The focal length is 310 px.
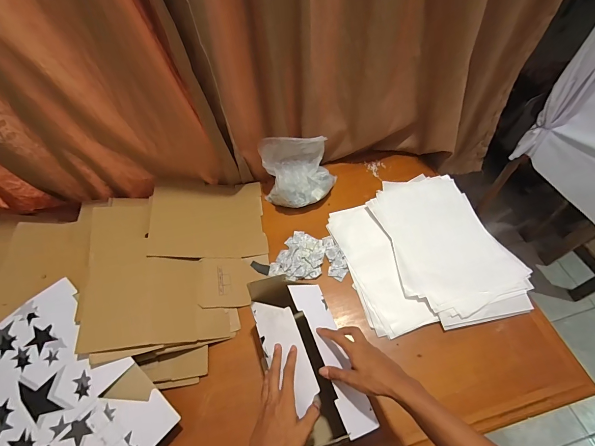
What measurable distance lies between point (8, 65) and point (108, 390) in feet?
2.056

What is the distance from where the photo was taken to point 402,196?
0.888 meters

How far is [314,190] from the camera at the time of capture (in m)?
0.901

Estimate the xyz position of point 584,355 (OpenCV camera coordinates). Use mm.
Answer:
(1313, 606, 1404)

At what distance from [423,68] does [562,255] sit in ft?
4.383

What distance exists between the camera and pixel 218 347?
2.368ft

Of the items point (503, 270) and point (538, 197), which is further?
point (538, 197)

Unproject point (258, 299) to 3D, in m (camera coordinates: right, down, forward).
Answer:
(-0.080, 0.154, 0.620)

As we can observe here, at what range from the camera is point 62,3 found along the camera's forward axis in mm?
505

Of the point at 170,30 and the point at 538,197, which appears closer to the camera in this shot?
the point at 170,30

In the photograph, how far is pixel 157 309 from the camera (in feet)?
2.289

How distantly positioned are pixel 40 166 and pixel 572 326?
2173 millimetres

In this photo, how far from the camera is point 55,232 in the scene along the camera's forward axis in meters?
0.806

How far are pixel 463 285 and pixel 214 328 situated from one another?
2.012ft

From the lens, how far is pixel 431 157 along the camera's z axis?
3.180 feet

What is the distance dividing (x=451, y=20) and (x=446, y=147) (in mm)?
353

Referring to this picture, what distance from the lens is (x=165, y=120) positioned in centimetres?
71.6

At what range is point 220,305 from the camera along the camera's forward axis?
764 mm

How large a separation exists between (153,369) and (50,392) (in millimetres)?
183

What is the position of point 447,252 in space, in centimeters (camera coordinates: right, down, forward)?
(39.1, 7.6, 79.8)

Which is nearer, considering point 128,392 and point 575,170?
point 128,392

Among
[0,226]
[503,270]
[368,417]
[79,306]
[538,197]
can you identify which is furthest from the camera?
[538,197]

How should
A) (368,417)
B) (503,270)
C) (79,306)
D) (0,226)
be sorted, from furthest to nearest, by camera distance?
(0,226), (503,270), (79,306), (368,417)
